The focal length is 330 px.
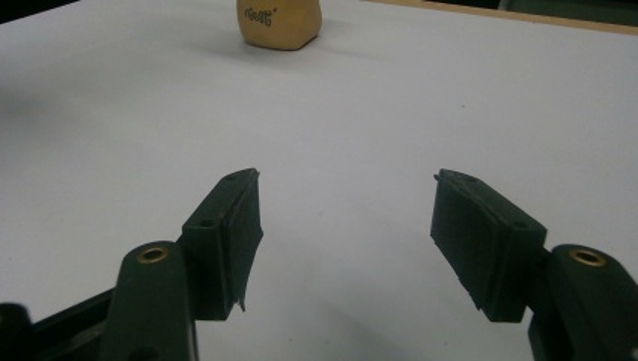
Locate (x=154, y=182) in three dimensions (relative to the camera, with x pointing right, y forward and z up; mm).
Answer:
(-100, 198, -2)

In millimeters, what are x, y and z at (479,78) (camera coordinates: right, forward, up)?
(129, 262, 82)

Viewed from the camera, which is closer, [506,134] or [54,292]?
[54,292]

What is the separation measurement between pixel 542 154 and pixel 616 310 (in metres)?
0.168

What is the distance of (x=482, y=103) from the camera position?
23.6 cm

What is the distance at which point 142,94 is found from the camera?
0.910 feet

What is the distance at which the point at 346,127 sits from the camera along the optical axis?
0.741ft

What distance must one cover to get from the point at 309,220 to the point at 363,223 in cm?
2.8

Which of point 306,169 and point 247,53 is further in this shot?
point 247,53

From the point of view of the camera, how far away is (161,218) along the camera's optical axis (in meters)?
0.177

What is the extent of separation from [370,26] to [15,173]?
0.336 m

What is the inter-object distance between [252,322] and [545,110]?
232 mm

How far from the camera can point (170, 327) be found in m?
0.050

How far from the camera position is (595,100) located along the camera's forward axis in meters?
0.230

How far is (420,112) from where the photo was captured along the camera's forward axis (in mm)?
233

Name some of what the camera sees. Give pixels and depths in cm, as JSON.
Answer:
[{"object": "cup", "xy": [279, 23], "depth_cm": 30.0}]

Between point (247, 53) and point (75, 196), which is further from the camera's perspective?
point (247, 53)

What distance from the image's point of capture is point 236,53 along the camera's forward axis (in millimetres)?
327
